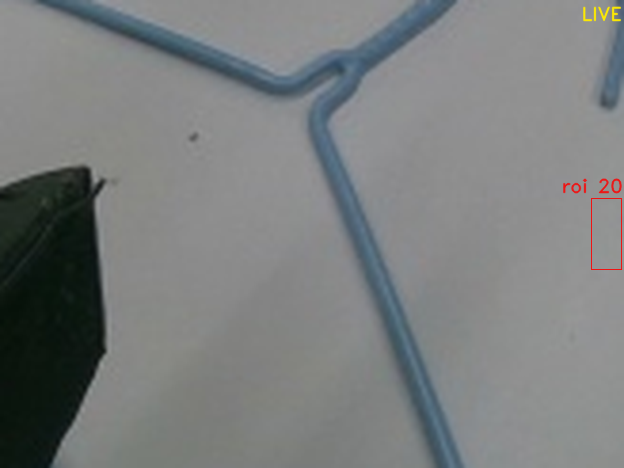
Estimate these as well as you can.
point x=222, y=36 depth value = 22.3 centimetres
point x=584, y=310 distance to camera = 18.8 centimetres
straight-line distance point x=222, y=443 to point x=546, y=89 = 12.1 centimetres
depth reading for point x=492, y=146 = 20.7 centimetres
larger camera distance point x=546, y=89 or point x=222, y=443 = point x=546, y=89
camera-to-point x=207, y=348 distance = 18.5 centimetres
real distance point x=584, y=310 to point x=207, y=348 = 8.5 centimetres
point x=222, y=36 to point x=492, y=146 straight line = 7.9 centimetres
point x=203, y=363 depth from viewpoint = 18.3 centimetres
